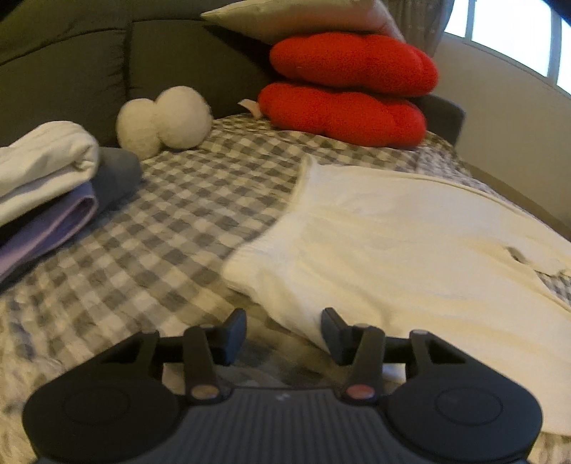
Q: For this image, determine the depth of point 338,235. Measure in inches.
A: Estimated at 9.1 inches.
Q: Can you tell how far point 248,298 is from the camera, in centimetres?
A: Looks like 18.2 centimetres.
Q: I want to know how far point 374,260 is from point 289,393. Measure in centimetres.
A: It's about 16.5 centimetres.
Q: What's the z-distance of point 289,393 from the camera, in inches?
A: Roughly 2.4 inches.
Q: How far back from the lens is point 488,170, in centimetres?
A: The camera is 159.0 centimetres from point 488,170.
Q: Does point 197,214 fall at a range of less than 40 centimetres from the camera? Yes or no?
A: yes
